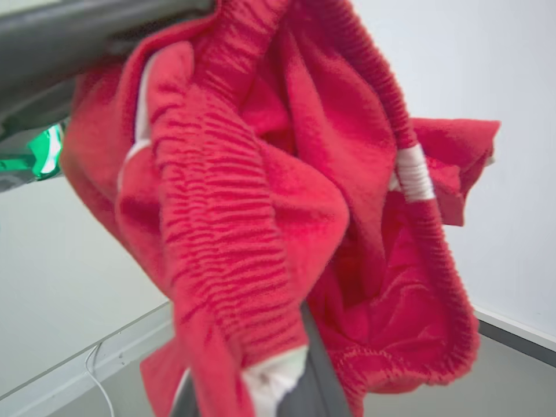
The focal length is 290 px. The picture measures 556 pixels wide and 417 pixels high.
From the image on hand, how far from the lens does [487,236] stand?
1.916 feet

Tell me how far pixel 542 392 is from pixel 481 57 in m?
0.625

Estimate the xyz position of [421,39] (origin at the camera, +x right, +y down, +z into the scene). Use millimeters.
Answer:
(272, -320, 554)

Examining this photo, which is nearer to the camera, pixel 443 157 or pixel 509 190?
pixel 443 157

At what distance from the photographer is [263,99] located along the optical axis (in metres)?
0.085

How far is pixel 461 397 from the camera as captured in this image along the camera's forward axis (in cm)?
51.7

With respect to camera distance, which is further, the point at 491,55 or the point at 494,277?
the point at 494,277

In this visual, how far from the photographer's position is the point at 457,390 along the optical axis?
20.79 inches

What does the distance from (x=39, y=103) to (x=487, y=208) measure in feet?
2.275

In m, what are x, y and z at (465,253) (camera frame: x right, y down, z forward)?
(0.423, 0.101, 0.632)

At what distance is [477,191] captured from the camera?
571 millimetres

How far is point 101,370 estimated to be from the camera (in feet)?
2.030

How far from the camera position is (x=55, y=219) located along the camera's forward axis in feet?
1.881

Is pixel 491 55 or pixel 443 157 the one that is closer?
pixel 443 157

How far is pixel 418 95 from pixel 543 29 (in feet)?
0.684

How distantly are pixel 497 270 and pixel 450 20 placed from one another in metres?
0.496

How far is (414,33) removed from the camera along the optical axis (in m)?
0.558
